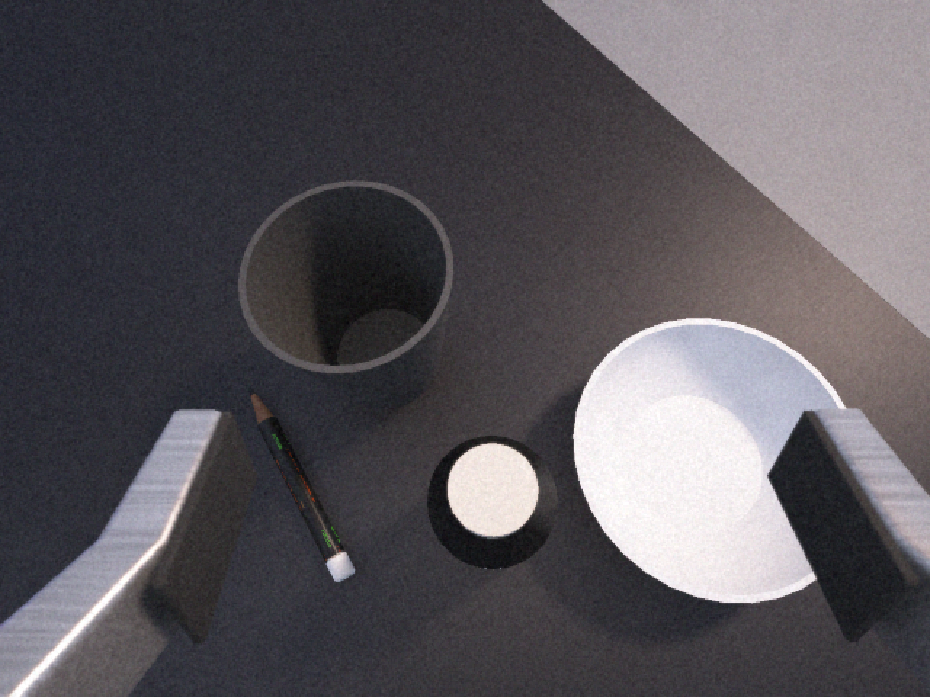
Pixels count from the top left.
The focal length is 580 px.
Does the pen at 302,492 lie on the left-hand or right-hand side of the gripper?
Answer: Left
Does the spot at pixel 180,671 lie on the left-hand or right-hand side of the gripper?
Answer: Left
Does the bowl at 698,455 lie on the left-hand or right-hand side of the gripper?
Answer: Right
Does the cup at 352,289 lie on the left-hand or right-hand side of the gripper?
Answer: Left
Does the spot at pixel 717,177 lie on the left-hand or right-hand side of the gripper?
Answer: Right
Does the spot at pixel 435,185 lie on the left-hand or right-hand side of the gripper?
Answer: Left
